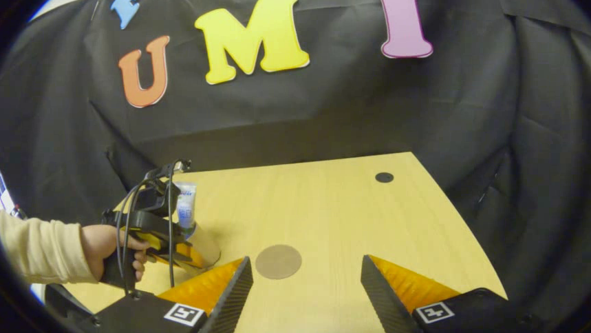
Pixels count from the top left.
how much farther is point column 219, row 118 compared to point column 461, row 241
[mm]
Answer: 404
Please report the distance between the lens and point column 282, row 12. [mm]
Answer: 521
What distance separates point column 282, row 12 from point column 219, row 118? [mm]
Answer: 455
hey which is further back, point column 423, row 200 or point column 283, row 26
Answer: point column 283, row 26
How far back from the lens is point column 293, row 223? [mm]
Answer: 485
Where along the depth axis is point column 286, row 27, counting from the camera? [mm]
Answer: 545
